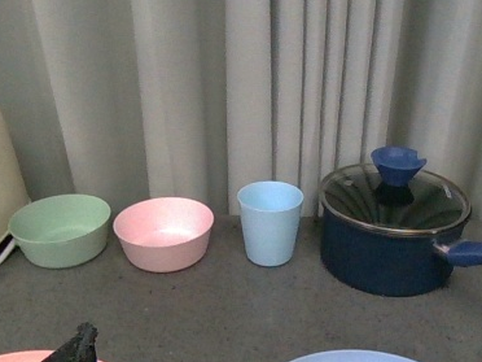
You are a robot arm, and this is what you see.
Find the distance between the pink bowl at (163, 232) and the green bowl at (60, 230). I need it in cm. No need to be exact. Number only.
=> 13
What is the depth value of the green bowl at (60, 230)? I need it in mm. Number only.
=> 662
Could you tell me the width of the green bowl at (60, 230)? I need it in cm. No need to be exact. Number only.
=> 11
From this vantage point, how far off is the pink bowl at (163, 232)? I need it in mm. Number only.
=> 664
